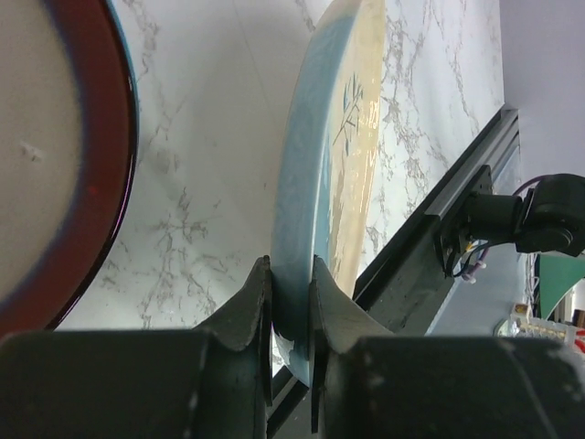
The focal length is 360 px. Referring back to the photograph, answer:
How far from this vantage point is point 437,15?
1.281 ft

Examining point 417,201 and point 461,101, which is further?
point 461,101

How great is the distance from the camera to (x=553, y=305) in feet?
3.00

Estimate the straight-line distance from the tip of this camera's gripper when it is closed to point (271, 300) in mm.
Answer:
40

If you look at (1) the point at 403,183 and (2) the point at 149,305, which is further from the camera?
(1) the point at 403,183

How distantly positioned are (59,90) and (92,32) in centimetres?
2.4

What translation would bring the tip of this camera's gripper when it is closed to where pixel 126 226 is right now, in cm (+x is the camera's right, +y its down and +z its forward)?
(-8.1, -1.6, 2.3)

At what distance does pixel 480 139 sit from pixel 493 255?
21.3cm

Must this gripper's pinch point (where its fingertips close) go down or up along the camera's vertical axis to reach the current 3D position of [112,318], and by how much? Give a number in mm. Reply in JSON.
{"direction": "down", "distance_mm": 28}

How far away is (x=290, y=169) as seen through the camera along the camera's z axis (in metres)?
0.11

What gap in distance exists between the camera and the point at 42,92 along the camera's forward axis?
127 millimetres

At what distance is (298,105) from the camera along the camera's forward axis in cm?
11.6

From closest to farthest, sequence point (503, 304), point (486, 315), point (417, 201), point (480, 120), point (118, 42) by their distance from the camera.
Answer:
point (118, 42), point (417, 201), point (480, 120), point (486, 315), point (503, 304)

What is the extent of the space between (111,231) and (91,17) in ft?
0.25

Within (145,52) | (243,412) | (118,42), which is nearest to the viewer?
(243,412)

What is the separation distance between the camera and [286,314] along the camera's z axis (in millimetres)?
116

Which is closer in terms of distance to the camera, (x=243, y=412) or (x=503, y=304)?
(x=243, y=412)

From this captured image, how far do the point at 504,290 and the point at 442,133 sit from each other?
1.423 ft

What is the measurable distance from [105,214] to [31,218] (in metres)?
0.02

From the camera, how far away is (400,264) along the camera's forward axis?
1.243 feet

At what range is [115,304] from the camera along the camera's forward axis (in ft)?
0.56

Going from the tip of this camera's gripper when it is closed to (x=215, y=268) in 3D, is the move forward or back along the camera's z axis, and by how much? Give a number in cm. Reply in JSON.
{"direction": "forward", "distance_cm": 6.2}

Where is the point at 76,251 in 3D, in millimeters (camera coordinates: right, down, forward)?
(-81, 11, 130)

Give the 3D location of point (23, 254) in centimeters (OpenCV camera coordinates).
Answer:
(-9.7, 1.2, 12.5)

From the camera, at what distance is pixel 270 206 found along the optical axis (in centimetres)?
23.8

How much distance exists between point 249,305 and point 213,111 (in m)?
0.14

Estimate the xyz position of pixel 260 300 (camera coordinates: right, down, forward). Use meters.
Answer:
(-0.010, 0.021, 0.097)
